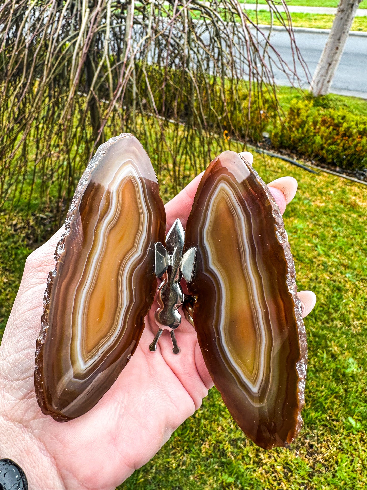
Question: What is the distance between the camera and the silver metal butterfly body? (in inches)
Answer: 7.6 in

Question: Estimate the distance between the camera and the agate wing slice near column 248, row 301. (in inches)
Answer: 7.3 in

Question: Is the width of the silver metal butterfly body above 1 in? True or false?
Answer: false

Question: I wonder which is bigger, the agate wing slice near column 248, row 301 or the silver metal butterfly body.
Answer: the agate wing slice

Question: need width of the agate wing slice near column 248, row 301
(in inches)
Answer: 1.6 in

